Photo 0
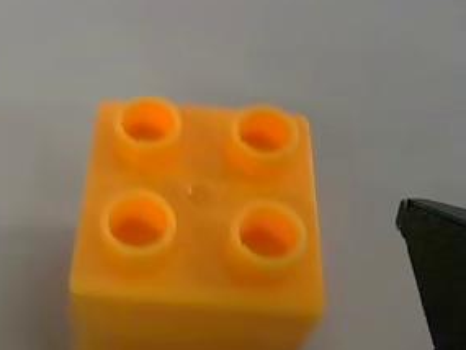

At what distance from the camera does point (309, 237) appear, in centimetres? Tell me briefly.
It's 9.0 centimeters away.
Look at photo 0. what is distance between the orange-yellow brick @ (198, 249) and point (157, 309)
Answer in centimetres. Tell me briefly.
Estimated: 1.0 centimeters.
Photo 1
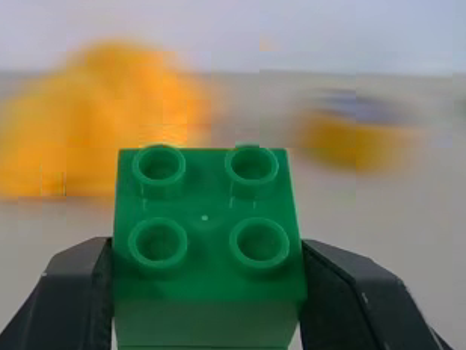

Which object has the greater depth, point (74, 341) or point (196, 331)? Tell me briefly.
Looks like point (196, 331).
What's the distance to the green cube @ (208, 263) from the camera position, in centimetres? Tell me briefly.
It's roughly 9.4 centimeters from the lens.
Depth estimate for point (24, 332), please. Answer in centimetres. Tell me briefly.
Depth: 6.6 centimeters.
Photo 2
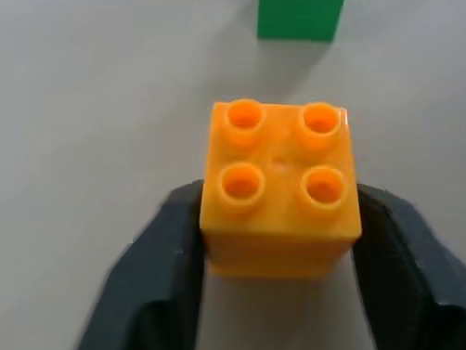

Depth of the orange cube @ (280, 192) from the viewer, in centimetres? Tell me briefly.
I'd estimate 7.8 centimeters.
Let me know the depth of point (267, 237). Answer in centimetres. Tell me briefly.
Roughly 7.5 centimeters.
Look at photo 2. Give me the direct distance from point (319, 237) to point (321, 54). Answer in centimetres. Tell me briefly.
Roughly 8.7 centimeters in a straight line.
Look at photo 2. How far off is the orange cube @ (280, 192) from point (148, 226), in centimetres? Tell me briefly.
approx 2.8 centimeters
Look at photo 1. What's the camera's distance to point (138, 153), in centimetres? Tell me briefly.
Depth: 10.6 centimeters.
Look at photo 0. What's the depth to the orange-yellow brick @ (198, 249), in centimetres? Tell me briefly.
8.7 centimeters from the camera.
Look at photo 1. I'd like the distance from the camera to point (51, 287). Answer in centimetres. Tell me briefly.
The camera is 7.2 centimeters from point (51, 287).
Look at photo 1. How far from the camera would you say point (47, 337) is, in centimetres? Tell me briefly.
It's about 6.4 centimeters away.
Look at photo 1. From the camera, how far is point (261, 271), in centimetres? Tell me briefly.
The depth is 9.1 centimeters.
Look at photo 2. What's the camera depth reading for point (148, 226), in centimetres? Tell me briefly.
Roughly 7.3 centimeters from the viewpoint.
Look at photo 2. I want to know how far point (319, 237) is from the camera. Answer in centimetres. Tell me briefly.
I'd say 7.3 centimeters.
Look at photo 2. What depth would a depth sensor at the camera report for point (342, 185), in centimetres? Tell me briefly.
I'd estimate 7.3 centimeters.
